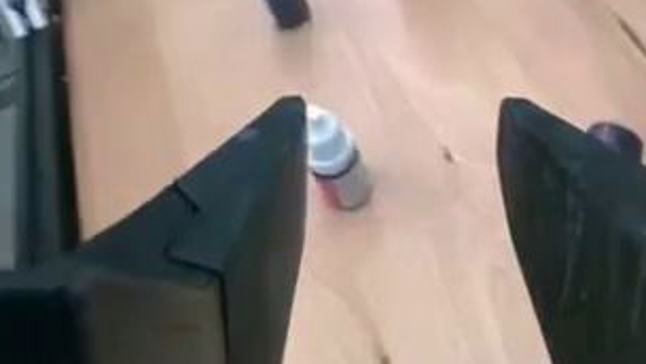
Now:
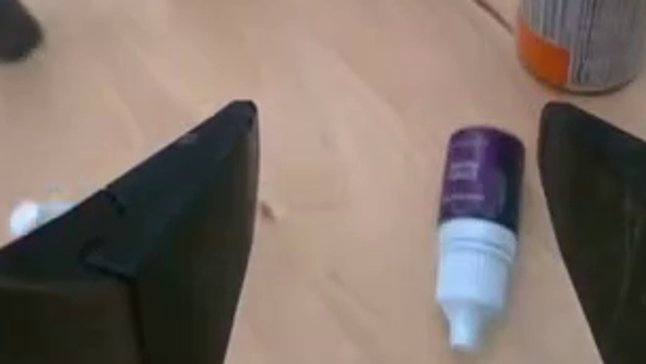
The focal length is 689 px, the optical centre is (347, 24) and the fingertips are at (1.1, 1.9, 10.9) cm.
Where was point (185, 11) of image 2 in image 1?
[412, 15]
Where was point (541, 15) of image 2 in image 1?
out of view
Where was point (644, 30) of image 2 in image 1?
out of view
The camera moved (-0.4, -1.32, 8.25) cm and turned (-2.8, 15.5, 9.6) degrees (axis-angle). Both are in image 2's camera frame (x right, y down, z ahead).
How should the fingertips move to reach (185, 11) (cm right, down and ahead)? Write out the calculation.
In image 1: (412, 15)
Lens distortion: small
Without the rotation = (412, 15) rotated by (2.8, -15.5, -9.6) degrees = (220, -14)
Parallax in x = 220 − 185 = 35 px
Pixels from centre = 220 − 347 = -127 px
Depth = (focal length × move right − pixels from centre × move ahead) ÷ parallax = (689 × (-0.4) − (-127) × 8.25) ÷ 35 = (-275.6 − (-1047.75)) ÷ 35 = 772.15 ÷ 35 = 22.1 cm
Right of the camera = (x − centre x) × depth ÷ focal length = (185 − 347) × 22.1 ÷ 689 = -5.2 cm
Down from the camera = (y − centre y) × depth ÷ focal length = (11 − 24) × 22.1 ÷ 689 = -0.4 cm
Offset = (right, down, depth) − fingertips = (-5.2, -0.4, 22.1) − (1.1, 1.9, 10.9) = (-6.3, -2.3, 11.2) cm
Between the fingers? no
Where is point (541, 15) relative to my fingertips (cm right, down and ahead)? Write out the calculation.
In image 1: out of view, so can't triangulate
Estimated depth ≈ 16.6 cm
Right of the camera = (x − centre x) × depth ÷ focal length = (541 − 347) × 16.6 ÷ 689 = 4.7 cm
Down from the camera = (y − centre y) × depth ÷ focal length = (15 − 24) × 16.6 ÷ 689 = -0.2 cm
Offset = (right, down, depth) − fingertips = (4.7, -0.2, 16.6) − (1.1, 1.9, 10.9) = (3.6, -2.1, 5.7) cm
Between the fingers? no
